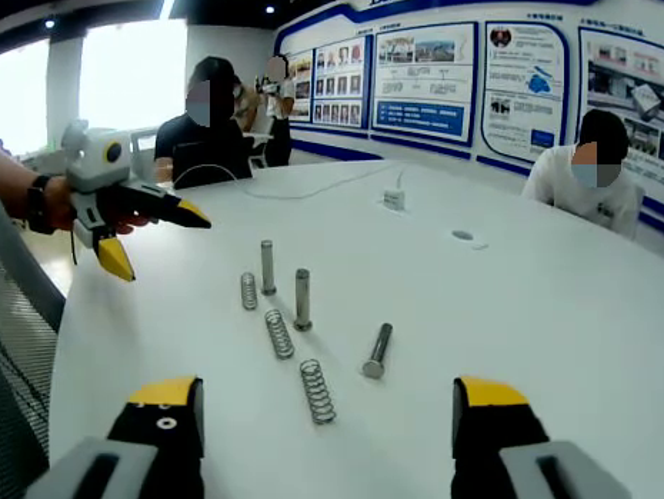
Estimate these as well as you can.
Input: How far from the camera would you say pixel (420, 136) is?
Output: 2.50m
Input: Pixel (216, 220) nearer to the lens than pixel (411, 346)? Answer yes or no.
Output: no
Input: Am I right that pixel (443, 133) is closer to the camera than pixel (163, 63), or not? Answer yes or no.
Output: yes
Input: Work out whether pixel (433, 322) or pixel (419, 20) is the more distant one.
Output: pixel (419, 20)
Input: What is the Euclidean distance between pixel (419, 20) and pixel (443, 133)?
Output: 1.11m
